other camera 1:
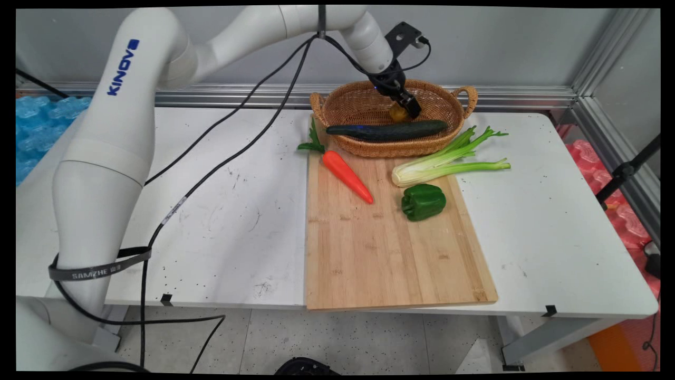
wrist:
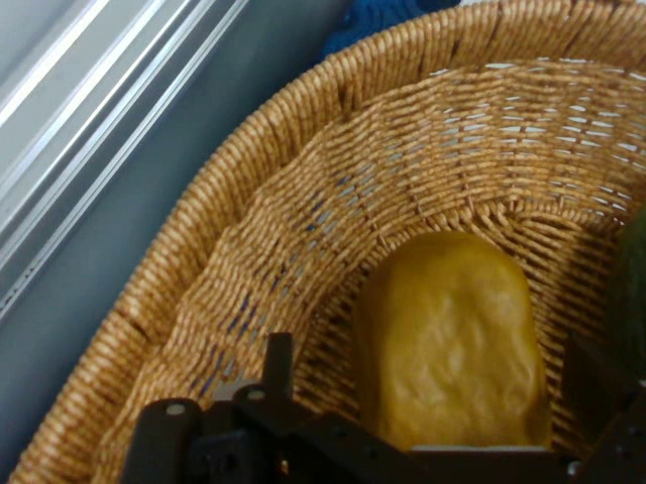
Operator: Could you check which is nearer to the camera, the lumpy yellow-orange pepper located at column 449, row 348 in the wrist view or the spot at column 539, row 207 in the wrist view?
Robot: The lumpy yellow-orange pepper located at column 449, row 348 in the wrist view.
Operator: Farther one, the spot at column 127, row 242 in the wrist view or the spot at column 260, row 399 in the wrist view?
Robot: The spot at column 127, row 242 in the wrist view, by depth.
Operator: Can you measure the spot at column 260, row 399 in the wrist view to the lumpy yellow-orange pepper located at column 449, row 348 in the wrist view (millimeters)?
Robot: Around 69 mm, point to point.
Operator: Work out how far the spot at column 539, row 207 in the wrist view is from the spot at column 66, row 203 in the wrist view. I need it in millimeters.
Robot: About 254 mm, straight-line.
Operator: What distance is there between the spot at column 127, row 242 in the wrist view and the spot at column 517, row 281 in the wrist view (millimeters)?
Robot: ~313 mm
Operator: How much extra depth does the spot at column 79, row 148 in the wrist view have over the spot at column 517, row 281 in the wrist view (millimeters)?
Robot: 159 mm.
